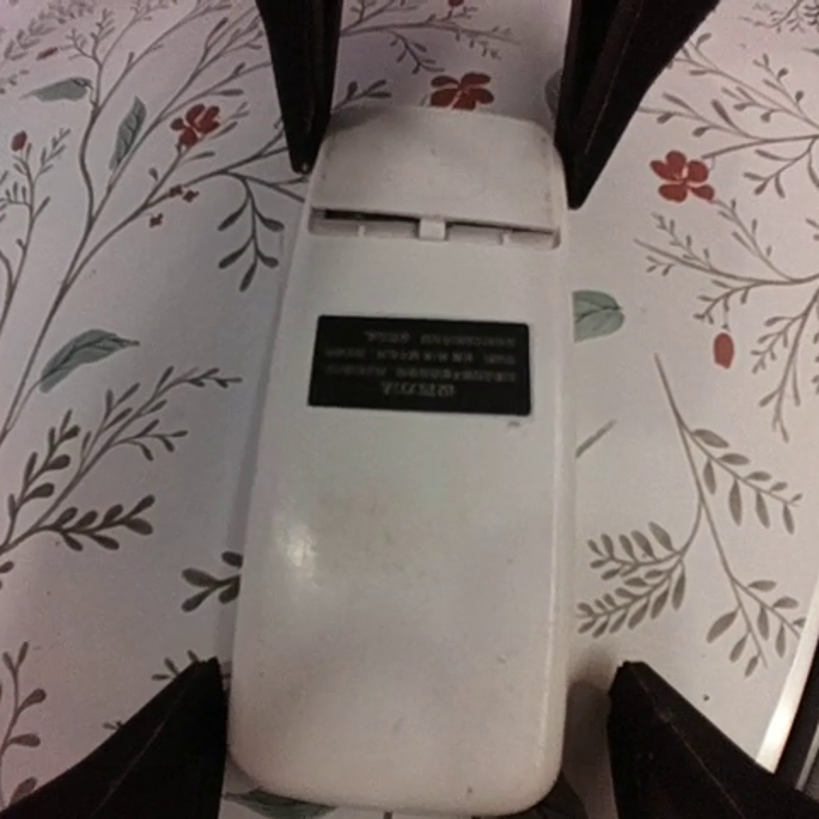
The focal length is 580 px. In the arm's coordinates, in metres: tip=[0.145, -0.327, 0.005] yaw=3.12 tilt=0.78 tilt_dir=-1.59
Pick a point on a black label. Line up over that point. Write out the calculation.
Black label: at (415, 365)
Spot straight below the gripper: (418, 696)
Offset right in the picture ≈ 0.000 m
Offset up in the picture ≈ 0.055 m
Picture right, in the arm's axes = (cos(yaw), sin(yaw)) = (cos(3.12), sin(3.12)) = (-1.000, 0.022)
Picture up, in the arm's axes = (-sin(yaw), cos(yaw)) = (-0.022, -1.000)
Move = offset right × picture right + offset up × picture up = 0.000 × (-1.000, 0.022) + 0.055 × (-0.022, -1.000) = (-0.001, -0.055) m
New position = tip + move = (0.145, -0.327) + (-0.001, -0.055) = (0.144, -0.382) m
Distance to move = √((-0.001)² + (-0.055)²) = 0.055 m
Already lined up (within 0.02 m)? 0.055 ≥ 0.02, so no
